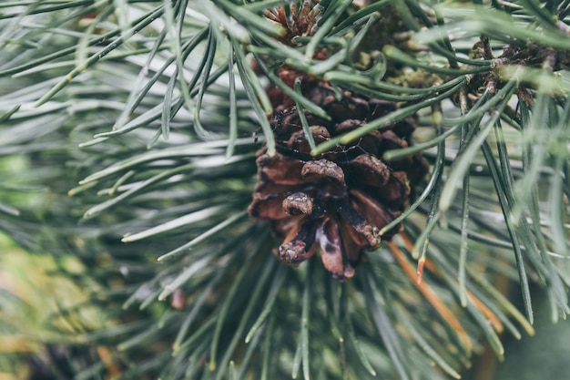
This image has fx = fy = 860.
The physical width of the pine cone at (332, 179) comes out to 4 centimeters.
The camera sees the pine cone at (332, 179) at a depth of 21 centimeters.
